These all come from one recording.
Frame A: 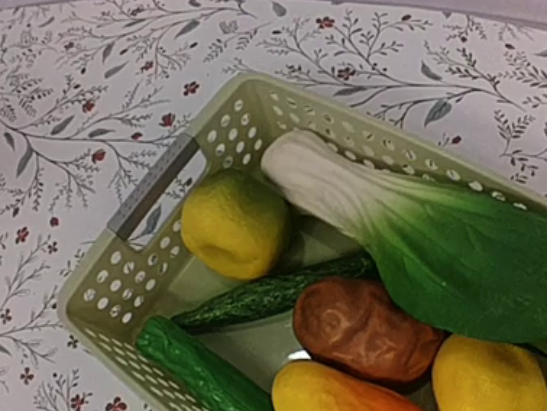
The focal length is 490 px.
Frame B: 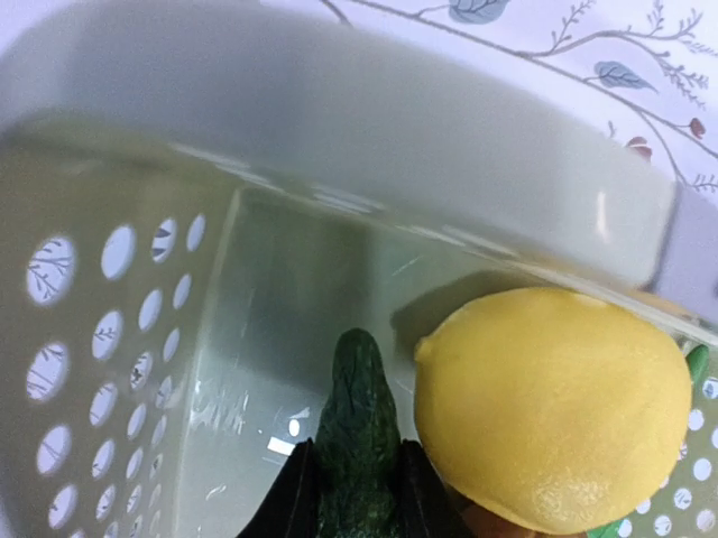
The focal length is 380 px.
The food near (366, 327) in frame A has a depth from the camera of 10.3 inches.
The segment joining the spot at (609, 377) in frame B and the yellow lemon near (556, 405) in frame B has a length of 0.5 inches.
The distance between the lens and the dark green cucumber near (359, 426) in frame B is 3.2 inches.
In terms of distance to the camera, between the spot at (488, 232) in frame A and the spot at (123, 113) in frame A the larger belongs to the spot at (123, 113) in frame A.
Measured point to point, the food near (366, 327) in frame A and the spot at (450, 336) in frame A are 2.0 inches apart.
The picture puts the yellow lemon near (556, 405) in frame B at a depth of 2.5 inches.
